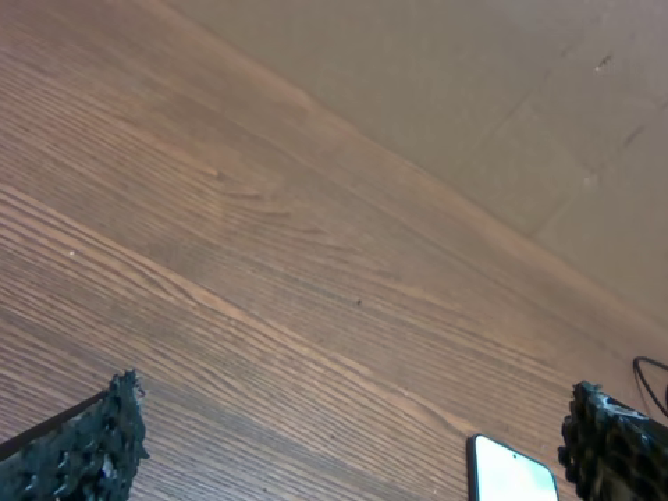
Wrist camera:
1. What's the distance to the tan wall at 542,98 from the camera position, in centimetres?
approx. 54.9 cm
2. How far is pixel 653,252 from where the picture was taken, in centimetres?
approx. 63.7 cm
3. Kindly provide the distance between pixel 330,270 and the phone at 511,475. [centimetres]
approx. 20.2 cm
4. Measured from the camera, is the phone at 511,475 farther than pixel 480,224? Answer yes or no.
no
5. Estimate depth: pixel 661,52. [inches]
approx. 19.6 in
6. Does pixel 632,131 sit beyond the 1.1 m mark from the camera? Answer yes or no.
no
